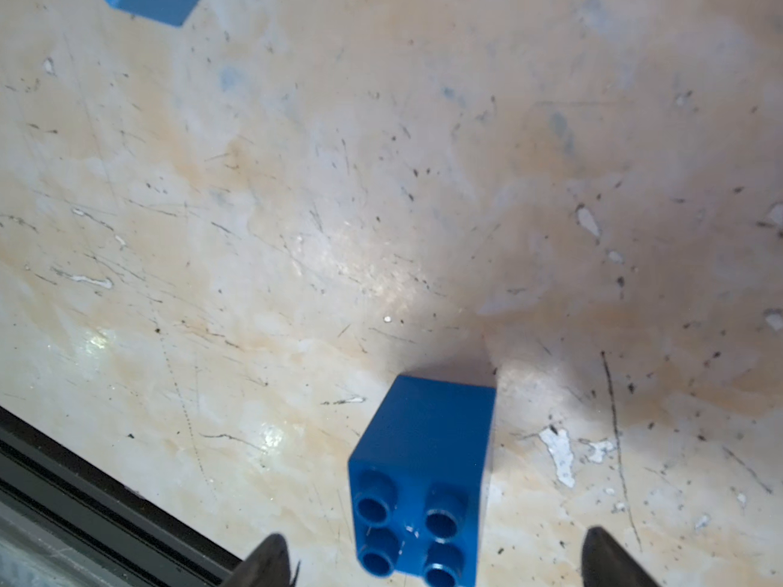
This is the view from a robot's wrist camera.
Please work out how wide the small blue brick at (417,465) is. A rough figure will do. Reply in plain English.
32 mm
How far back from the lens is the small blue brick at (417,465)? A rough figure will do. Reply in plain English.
93 mm, roughly.
